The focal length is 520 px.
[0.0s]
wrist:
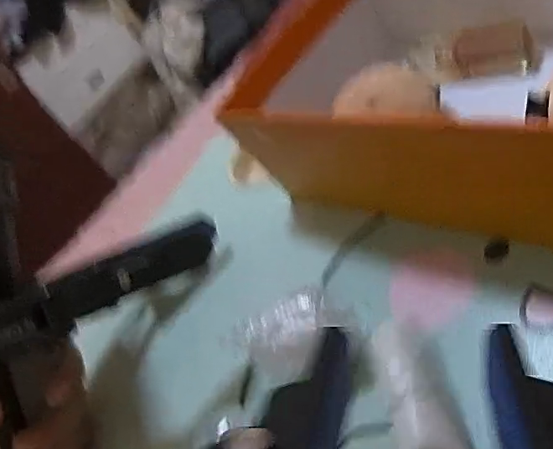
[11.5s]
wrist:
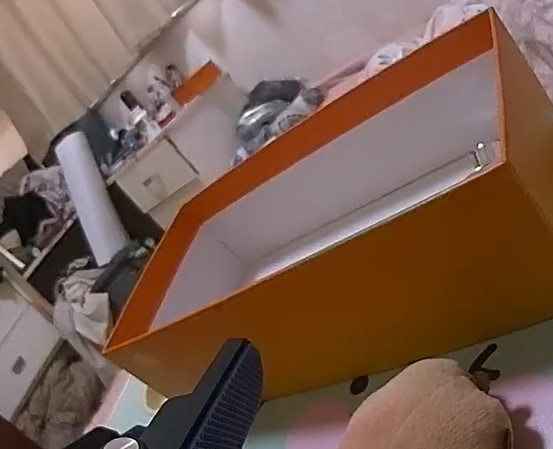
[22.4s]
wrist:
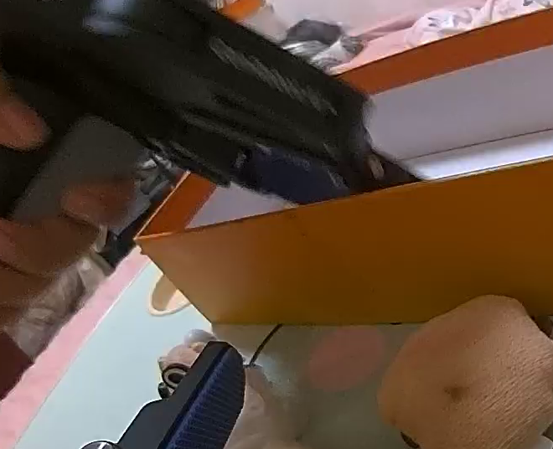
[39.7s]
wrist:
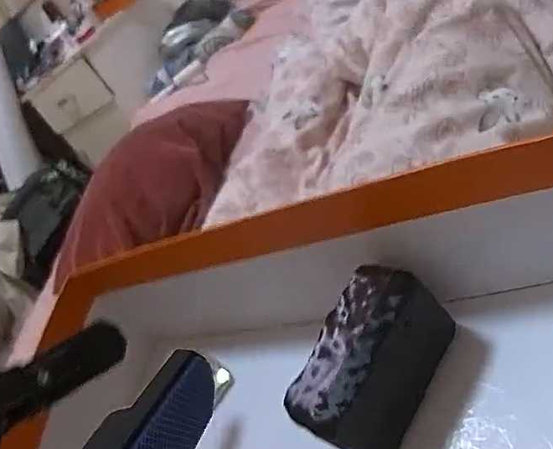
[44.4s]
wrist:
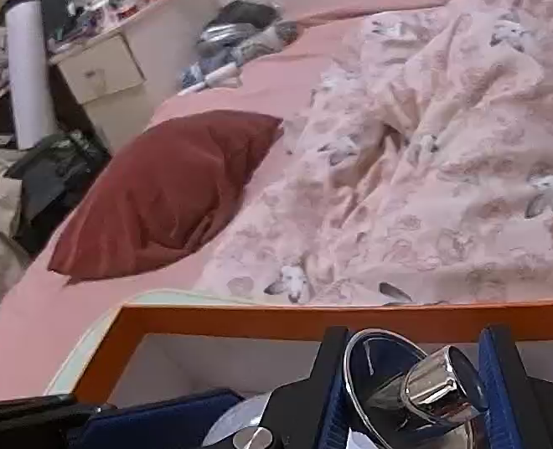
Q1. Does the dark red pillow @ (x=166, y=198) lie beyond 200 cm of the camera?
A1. No

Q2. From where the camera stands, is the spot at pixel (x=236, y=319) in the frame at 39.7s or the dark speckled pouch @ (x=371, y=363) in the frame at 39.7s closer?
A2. dark speckled pouch @ (x=371, y=363) in the frame at 39.7s

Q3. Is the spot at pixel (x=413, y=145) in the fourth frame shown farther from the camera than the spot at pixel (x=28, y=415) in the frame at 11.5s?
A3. No

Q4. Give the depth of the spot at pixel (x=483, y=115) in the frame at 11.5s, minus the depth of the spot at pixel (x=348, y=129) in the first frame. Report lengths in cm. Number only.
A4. 7.5

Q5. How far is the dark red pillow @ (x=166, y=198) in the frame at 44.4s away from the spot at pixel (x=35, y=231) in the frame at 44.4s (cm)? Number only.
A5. 112.3

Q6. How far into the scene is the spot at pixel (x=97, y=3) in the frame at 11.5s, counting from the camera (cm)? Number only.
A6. 180.3

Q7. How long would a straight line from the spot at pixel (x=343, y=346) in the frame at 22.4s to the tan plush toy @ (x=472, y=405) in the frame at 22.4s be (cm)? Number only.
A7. 9.8

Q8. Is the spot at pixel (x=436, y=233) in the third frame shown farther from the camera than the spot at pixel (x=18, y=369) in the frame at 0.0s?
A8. No

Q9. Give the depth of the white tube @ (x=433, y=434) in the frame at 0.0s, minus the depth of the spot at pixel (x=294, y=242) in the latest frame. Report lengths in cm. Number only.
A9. -54.8

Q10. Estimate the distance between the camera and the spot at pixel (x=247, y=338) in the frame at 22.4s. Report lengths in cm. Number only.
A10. 26.8

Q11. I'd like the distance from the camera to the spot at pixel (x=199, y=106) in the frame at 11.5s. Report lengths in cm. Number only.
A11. 176.0

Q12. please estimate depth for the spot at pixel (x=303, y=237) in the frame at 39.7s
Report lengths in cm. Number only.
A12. 17.6

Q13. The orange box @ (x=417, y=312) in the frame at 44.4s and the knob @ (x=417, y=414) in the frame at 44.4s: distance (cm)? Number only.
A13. 6.8

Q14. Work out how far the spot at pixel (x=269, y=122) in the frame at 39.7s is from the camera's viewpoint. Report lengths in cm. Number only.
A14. 80.6

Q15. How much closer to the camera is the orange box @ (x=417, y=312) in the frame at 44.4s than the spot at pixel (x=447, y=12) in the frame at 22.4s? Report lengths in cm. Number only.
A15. 89.2

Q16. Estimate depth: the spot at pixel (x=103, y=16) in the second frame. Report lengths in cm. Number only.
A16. 183.4

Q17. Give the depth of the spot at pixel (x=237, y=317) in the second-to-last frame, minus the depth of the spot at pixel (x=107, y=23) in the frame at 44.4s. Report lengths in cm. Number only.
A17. -124.5

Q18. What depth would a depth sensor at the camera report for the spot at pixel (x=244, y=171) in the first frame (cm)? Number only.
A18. 34.0

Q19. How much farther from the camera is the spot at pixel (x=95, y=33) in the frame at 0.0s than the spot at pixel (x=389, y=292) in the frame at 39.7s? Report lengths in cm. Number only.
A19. 179.4

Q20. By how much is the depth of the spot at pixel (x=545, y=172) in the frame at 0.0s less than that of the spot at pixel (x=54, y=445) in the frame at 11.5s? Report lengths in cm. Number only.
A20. 171.7

